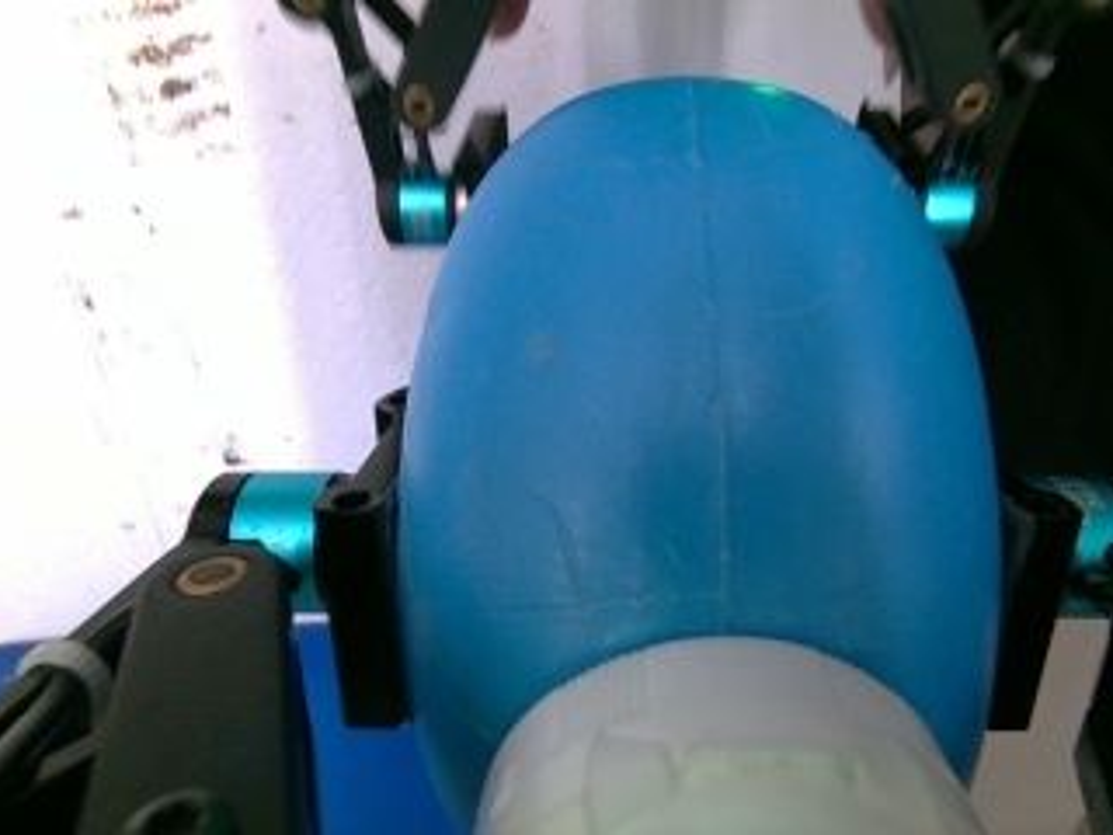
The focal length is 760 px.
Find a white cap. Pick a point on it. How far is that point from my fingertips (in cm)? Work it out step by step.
Where the fingertips would meet: pixel (659, 467), depth ≈ 11.4 cm
White cap: pixel (721, 735), depth ≈ 5.4 cm
Ahead = object depth − fingertip depth = 5.4 − 11.4 = -6.0 cm
Right of the fingertips ≈ -0.1 cm
Down from the fingertips ≈ 1.5 cm
Distance = √(ahead² + right² + down²) = √((-6.0)² + (-0.1)² + 1.5²) = 6.2 cm
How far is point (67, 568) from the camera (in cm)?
31.7
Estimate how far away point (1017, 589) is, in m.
0.082
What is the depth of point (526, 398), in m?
0.071
